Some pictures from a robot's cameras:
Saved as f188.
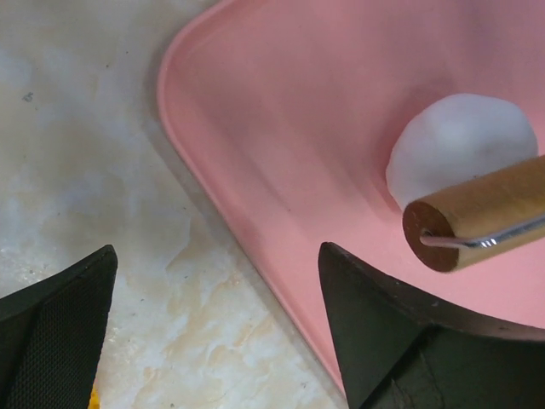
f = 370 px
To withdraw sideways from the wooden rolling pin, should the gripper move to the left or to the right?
left
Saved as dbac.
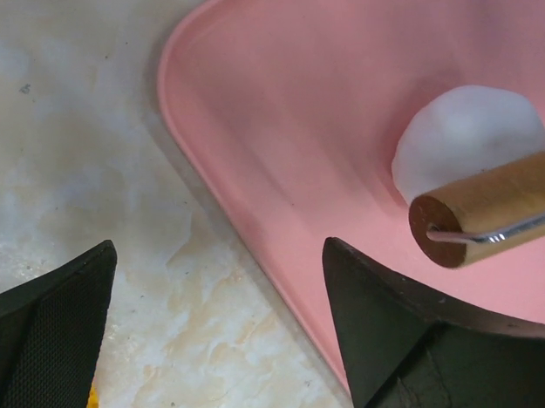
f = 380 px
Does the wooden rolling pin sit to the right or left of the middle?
right
